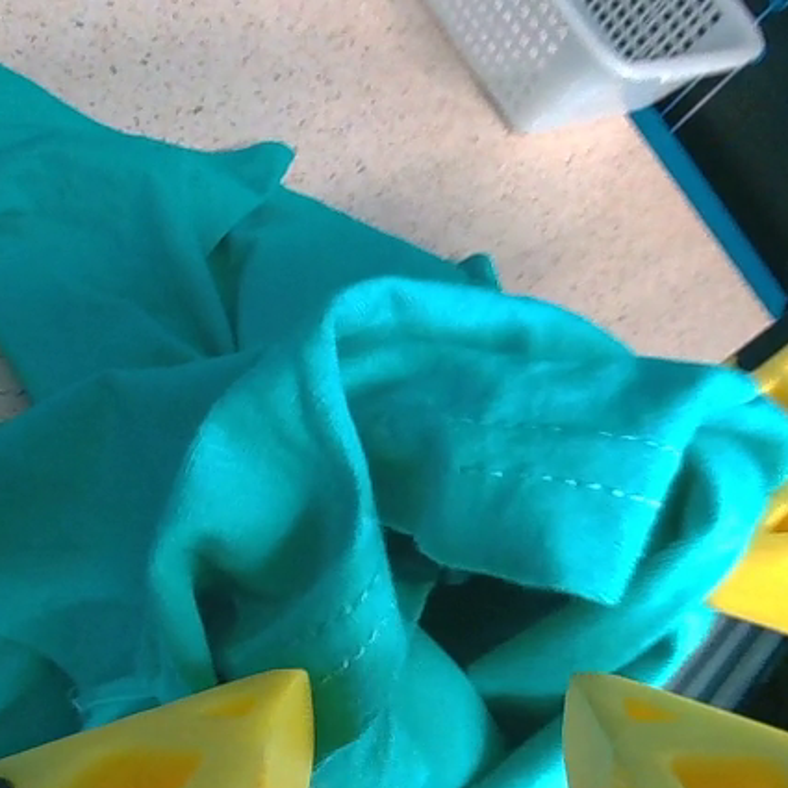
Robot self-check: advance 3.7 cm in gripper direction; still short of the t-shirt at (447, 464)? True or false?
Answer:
false
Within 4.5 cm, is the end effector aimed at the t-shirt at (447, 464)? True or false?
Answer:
true
